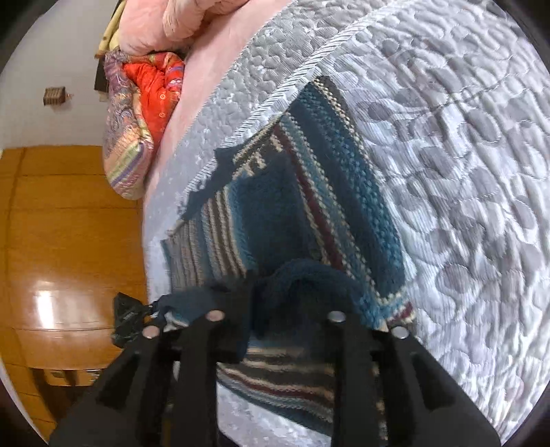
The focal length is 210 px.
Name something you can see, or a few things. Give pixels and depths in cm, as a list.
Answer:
- red-orange patterned cushion (151, 89): 51.3 cm

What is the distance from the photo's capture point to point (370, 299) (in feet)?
0.34

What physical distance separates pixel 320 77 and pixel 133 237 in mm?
2183

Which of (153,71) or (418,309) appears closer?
(418,309)

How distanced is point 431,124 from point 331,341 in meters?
0.14

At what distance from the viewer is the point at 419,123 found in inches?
4.04

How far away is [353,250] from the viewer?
0.12 metres

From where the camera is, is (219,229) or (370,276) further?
(219,229)

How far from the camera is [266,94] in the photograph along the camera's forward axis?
21.4 cm

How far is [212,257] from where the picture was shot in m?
0.27

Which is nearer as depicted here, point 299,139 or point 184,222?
point 299,139

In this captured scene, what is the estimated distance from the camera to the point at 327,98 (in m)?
0.13

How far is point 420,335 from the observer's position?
102mm

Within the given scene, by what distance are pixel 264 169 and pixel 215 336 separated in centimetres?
15.3

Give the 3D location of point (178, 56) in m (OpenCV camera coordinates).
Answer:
(-0.368, -0.639, 0.538)

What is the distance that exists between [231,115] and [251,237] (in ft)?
0.63

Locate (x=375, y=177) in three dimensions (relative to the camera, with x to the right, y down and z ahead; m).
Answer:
(0.058, -0.028, 0.111)

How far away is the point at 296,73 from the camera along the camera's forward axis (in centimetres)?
18.0
